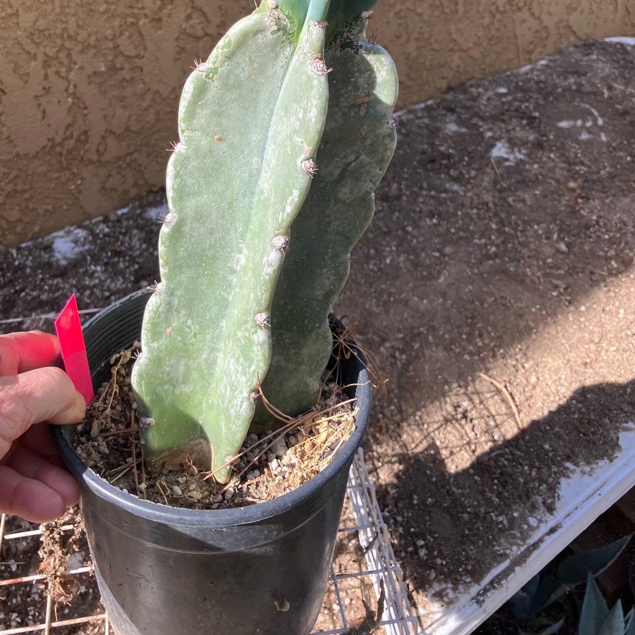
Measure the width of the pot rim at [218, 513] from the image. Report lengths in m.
0.139
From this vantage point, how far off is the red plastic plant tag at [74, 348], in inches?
20.3
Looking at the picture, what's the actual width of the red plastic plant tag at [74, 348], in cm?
1.3
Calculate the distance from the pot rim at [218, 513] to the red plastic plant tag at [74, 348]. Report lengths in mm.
121
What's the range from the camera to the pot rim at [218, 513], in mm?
473
